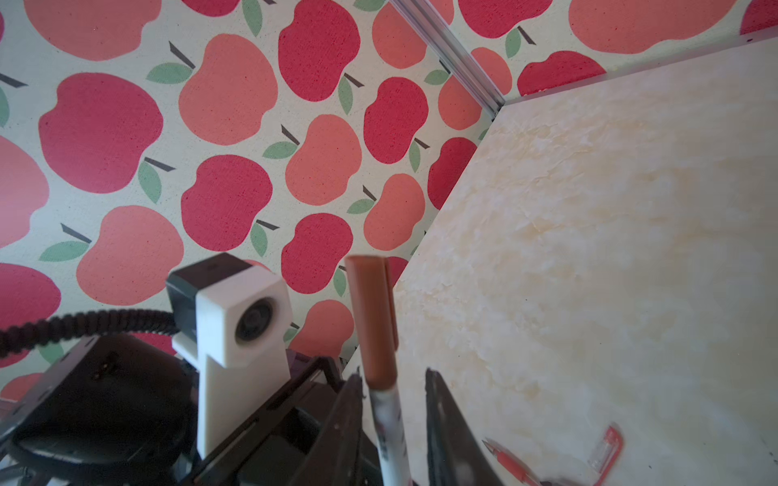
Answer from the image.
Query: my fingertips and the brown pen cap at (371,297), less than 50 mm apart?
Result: Yes
